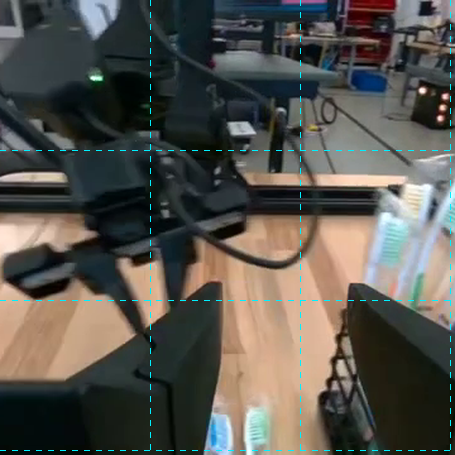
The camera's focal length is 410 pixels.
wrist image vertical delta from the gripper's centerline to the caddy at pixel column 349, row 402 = 6.6 inches down
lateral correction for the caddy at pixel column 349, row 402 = Right
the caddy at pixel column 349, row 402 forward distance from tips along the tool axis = 5.5 inches
